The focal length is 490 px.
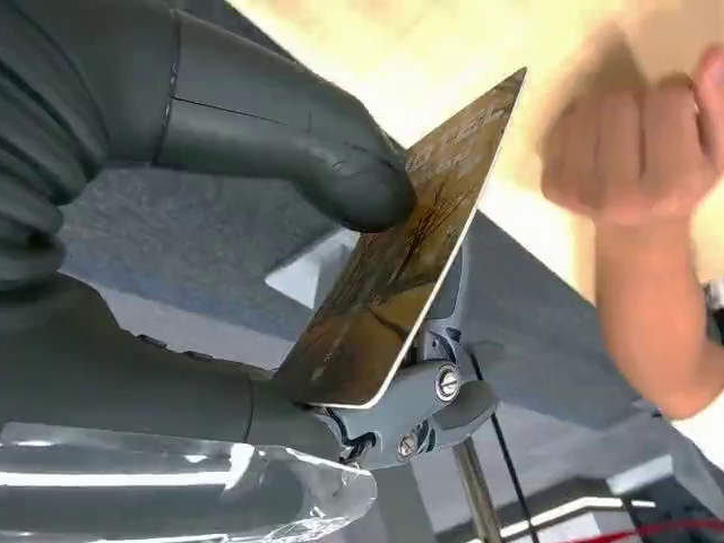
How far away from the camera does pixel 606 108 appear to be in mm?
258

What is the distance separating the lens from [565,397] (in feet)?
9.66

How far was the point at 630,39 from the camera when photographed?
9.91 inches

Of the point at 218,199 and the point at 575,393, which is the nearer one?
the point at 218,199

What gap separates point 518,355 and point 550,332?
211 millimetres

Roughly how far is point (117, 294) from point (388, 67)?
1.45 meters

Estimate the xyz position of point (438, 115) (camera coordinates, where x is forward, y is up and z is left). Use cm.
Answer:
(26.4, 8.5, -4.2)

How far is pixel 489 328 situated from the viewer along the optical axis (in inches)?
82.82

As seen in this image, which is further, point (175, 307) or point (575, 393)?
point (575, 393)

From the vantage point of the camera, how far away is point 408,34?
0.23 metres

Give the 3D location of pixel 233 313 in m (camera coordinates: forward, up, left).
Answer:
(1.652, -0.141, 0.421)

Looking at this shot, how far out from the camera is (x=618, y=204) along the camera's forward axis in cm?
25.9

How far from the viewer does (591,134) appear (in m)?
0.27

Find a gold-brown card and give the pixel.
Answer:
(402, 261)

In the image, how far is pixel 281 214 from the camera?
4.441 ft

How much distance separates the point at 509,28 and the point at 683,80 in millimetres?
101

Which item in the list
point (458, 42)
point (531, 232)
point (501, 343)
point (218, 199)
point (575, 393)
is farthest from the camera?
point (575, 393)

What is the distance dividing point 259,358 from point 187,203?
787 mm
